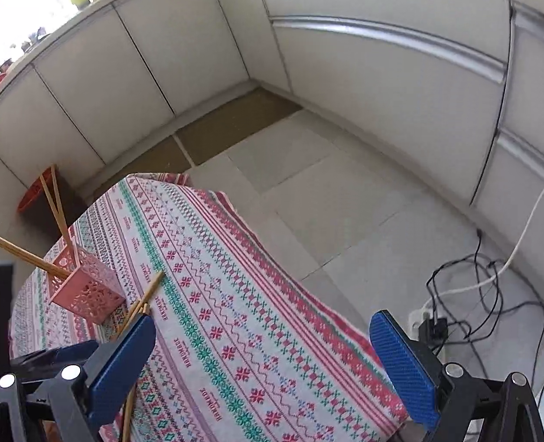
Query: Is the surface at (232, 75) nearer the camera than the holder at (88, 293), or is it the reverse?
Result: Going with the holder at (88, 293).
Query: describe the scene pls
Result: An open gripper with blue fingers is over a patterned cloth with a pink mesh holder and some wooden sticks on it, next to a grey tiled floor with cables and pale panels around.
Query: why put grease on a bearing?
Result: It cuts friction and wear between the moving parts and helps keep out dirt and moisture.
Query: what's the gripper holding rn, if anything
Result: Nothing, the fingers are open with no object gripped between them.
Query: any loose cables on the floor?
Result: Yes, there's a tangle of black cable on the floor on the right.
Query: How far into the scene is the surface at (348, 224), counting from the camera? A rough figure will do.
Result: Somewhere near 63 cm.
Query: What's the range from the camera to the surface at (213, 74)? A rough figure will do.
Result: Close to 109 cm.
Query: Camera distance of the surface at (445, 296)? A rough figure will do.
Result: It's 45 cm away.
